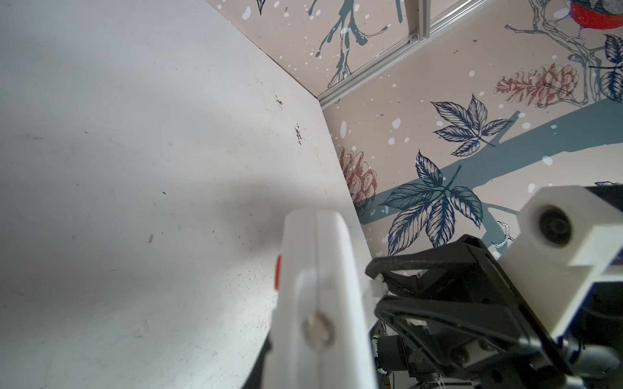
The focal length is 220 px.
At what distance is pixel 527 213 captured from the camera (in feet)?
0.452

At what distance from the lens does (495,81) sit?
2.153 feet

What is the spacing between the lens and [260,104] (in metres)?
0.469

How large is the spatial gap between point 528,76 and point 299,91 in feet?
2.167

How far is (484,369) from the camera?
14.8 centimetres

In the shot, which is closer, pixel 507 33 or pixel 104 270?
pixel 104 270

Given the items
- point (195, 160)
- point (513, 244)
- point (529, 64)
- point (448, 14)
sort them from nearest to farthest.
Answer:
point (513, 244) < point (195, 160) < point (529, 64) < point (448, 14)

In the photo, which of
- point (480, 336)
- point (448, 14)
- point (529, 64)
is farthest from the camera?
point (448, 14)

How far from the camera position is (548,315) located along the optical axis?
5.27 inches

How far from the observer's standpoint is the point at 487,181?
65.9 centimetres

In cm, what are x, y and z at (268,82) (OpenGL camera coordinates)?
(-10.3, 24.8, -54.2)

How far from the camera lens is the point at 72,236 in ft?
0.532

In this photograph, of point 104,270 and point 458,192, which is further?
point 458,192

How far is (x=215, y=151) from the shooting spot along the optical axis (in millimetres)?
313

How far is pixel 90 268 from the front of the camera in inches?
6.46

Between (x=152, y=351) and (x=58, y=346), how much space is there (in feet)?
0.191

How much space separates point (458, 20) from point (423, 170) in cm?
46.0

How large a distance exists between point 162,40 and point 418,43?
30.78 inches

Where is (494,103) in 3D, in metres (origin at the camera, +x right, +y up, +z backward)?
(0.553, 0.242, -0.655)

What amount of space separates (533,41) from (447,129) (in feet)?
0.966

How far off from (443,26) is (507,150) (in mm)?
425

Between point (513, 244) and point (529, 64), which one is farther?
point (529, 64)

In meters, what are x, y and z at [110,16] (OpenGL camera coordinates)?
(-0.226, 0.184, -0.248)
